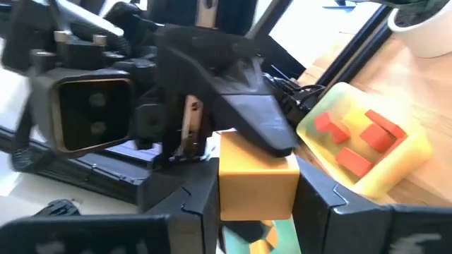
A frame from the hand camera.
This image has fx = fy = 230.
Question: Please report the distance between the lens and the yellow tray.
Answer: 29.2 cm

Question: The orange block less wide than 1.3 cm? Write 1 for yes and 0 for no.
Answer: 0

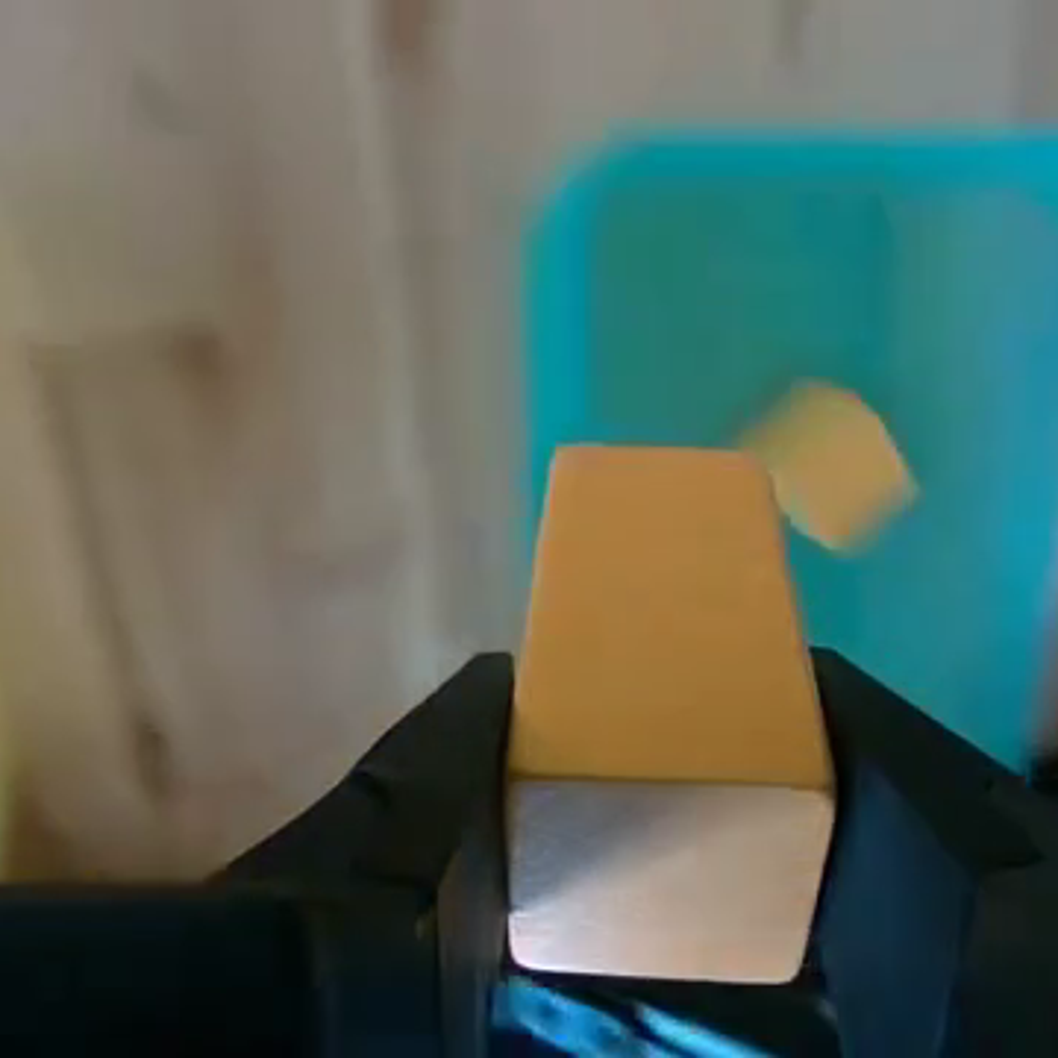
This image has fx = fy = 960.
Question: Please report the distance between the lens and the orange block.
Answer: 9.9 cm

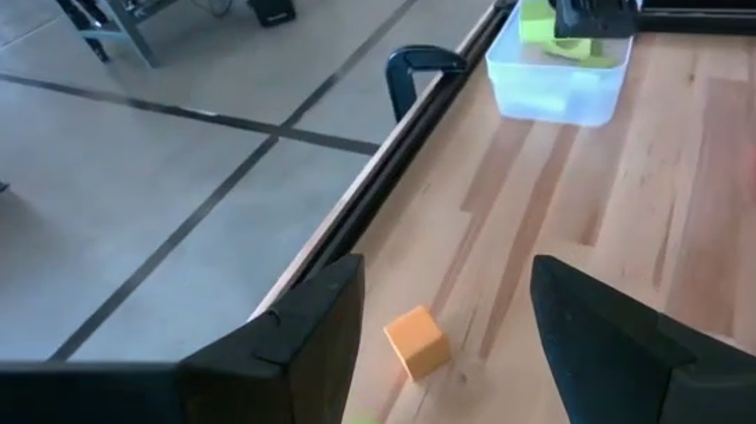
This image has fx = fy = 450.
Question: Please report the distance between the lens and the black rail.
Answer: 43.5 cm

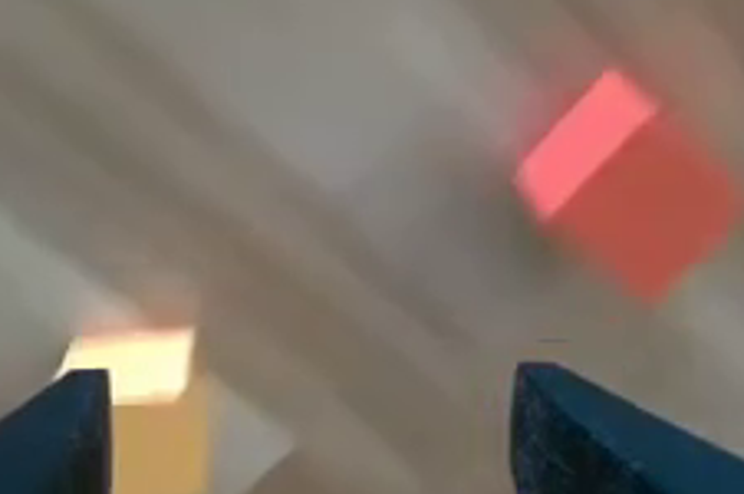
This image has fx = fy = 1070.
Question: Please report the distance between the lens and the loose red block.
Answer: 20.9 cm

